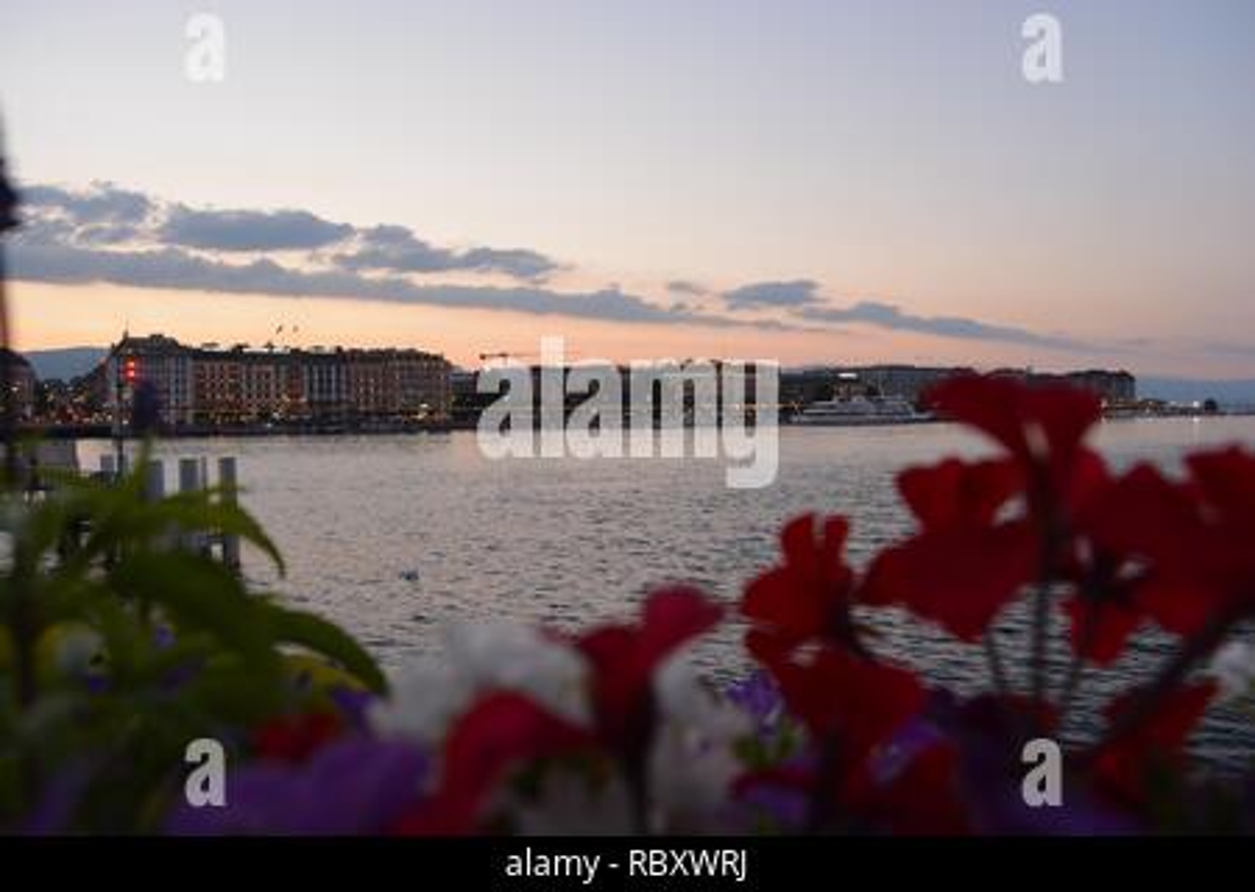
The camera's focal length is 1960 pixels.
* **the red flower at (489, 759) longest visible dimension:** 4.6 cm
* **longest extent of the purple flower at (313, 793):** 6.8 cm
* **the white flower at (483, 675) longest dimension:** 5.6 cm
